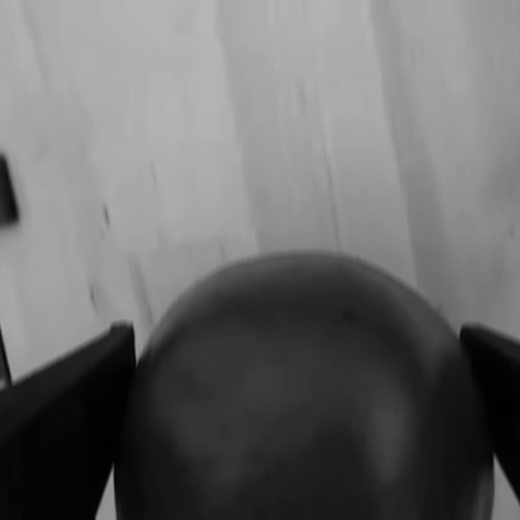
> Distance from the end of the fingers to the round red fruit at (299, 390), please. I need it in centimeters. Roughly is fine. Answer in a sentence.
The straight-line distance between the gripper tips and the round red fruit at (299, 390) is 4cm.
